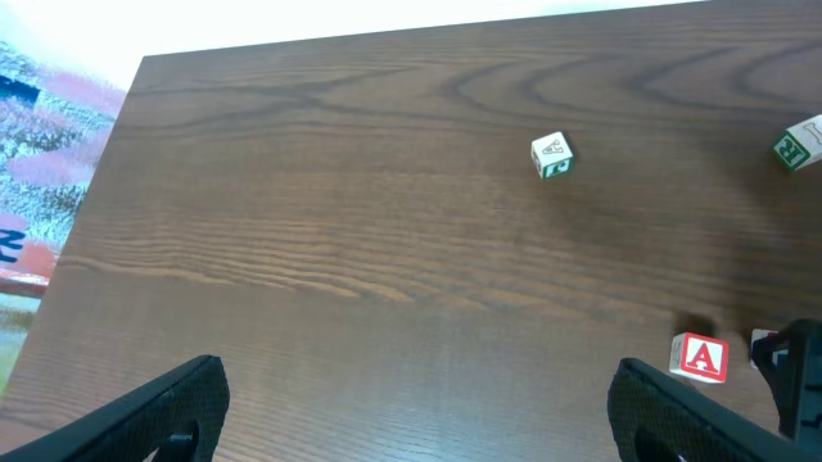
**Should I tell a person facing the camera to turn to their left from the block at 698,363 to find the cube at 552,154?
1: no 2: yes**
1

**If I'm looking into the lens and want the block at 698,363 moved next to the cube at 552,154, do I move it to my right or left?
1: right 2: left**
1

